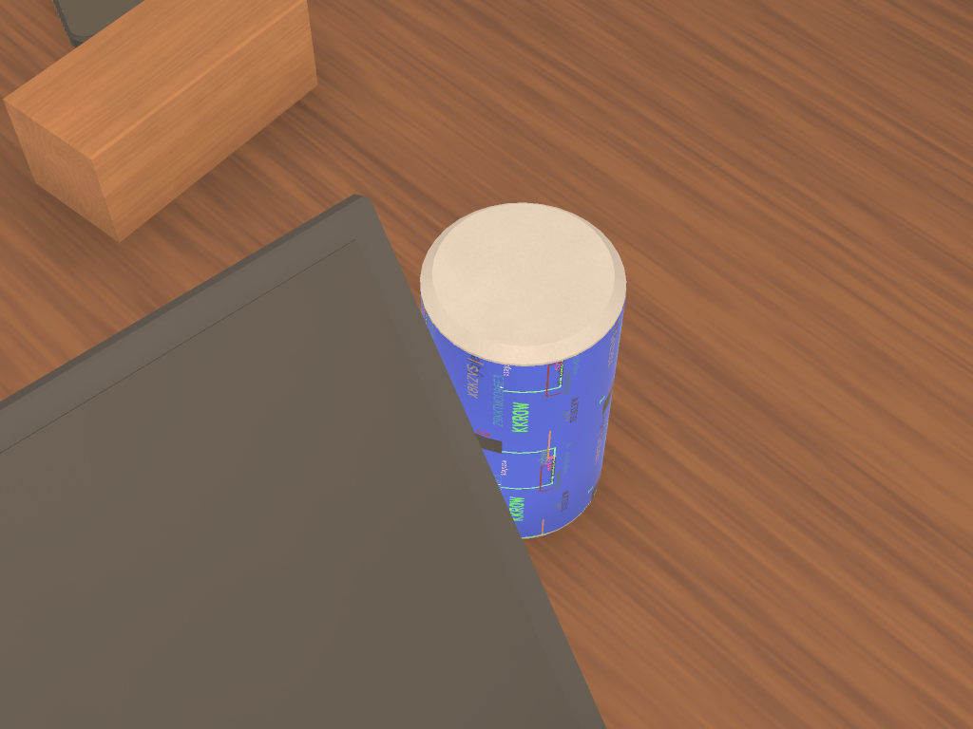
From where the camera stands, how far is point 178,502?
36.3 cm

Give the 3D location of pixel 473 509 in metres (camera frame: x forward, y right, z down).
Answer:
(0.414, -0.004, 0.044)

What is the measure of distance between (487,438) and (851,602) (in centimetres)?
15.4

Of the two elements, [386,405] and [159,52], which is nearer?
[386,405]

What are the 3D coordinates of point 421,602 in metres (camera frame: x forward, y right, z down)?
(0.410, -0.019, 0.071)

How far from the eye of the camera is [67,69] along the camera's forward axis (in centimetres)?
58.6

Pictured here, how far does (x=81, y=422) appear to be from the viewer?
13.57 inches

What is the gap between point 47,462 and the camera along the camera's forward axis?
0.342 m

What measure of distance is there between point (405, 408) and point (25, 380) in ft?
0.764

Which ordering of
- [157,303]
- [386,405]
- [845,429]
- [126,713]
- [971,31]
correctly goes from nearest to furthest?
[126,713]
[386,405]
[845,429]
[157,303]
[971,31]

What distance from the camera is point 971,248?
0.600m

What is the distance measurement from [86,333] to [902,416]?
33.6cm

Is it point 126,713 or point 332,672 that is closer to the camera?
point 126,713

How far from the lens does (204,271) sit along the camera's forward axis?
23.28 inches

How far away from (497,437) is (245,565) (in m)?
0.110

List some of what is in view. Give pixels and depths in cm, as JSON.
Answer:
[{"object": "can", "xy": [530, 349], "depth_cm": 41.9}]

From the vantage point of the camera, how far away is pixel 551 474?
0.477 metres

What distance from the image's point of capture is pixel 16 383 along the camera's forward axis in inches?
21.95
